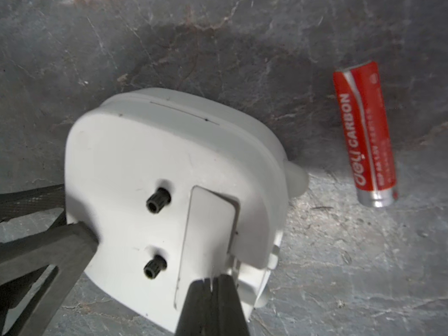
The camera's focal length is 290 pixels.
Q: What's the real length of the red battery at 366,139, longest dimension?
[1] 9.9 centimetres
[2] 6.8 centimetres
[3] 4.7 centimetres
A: 3
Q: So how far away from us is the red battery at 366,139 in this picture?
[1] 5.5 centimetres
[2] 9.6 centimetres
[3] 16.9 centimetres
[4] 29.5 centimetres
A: 2
